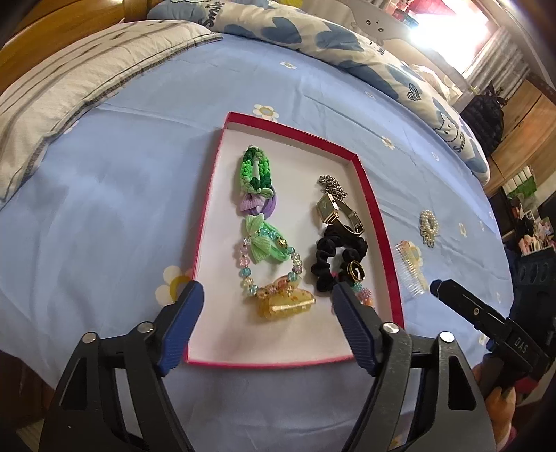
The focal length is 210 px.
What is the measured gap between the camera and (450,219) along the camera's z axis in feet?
1.319

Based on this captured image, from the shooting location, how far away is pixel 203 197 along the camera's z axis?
0.208 metres

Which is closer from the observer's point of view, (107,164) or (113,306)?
(113,306)

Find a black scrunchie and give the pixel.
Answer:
(333, 257)

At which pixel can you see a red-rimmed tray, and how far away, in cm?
(377, 215), 25.7 cm

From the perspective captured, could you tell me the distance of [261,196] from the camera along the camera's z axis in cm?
21.2

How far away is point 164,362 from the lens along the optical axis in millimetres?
60

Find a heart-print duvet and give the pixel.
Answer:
[312, 38]

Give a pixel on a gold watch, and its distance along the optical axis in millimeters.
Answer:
(333, 208), 227 millimeters

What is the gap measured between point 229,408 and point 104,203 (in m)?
0.215

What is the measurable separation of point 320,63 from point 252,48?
270 mm

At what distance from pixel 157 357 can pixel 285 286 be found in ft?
0.369

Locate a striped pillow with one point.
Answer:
(69, 94)

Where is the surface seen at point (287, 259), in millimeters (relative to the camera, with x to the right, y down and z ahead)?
(18, 28, 198)

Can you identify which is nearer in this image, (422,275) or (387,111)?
(422,275)

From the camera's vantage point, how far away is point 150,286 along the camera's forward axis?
0.150 meters

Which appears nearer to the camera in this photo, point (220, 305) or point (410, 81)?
point (220, 305)

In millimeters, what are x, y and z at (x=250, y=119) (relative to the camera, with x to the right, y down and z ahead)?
(-25, -151, 266)

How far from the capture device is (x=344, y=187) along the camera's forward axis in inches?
11.61

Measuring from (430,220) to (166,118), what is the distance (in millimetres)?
509

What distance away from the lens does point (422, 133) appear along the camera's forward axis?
0.633m

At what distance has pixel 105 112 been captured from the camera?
0.723 ft

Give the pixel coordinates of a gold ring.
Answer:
(356, 270)
